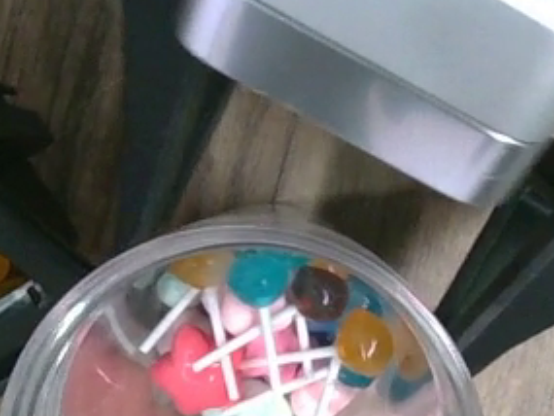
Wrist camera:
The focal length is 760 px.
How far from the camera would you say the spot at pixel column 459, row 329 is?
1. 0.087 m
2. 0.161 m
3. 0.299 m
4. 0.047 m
2
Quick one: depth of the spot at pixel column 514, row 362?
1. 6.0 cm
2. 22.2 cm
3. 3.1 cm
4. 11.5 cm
2
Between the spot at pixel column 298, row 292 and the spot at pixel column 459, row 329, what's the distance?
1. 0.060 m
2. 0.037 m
2
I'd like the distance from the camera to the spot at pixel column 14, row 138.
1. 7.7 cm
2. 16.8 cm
2
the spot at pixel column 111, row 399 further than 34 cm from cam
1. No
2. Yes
1
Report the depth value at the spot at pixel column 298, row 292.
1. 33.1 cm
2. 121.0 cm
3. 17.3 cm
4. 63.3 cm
3
